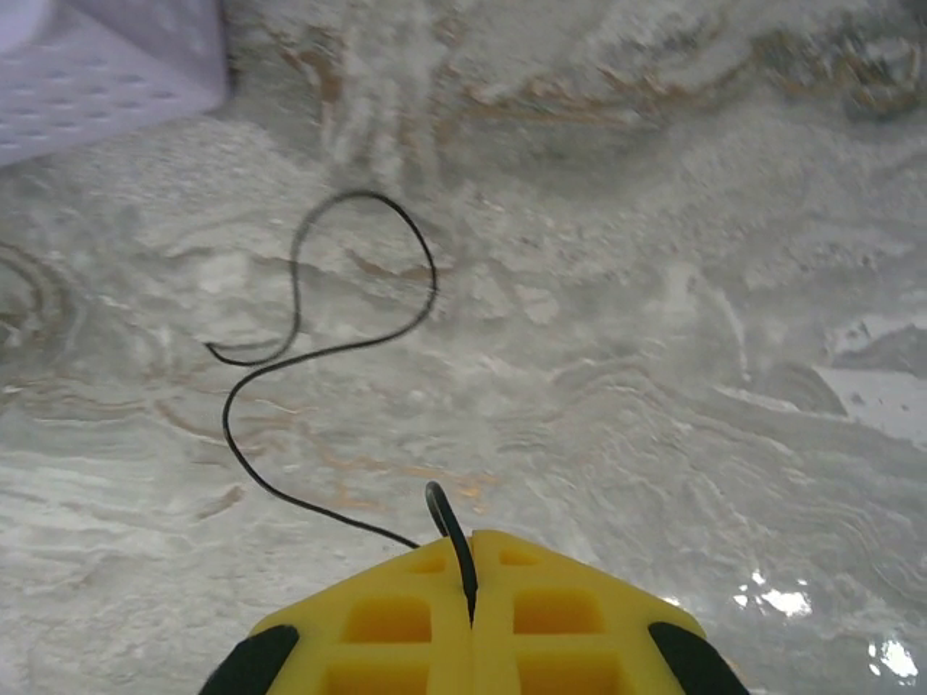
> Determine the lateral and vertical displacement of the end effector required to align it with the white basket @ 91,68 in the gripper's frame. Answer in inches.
4.3 inches left, 3.0 inches up.
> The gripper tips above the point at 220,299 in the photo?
No.
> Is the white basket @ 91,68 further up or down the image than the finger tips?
Up.
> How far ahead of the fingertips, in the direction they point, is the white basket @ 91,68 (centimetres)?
11.5 centimetres.
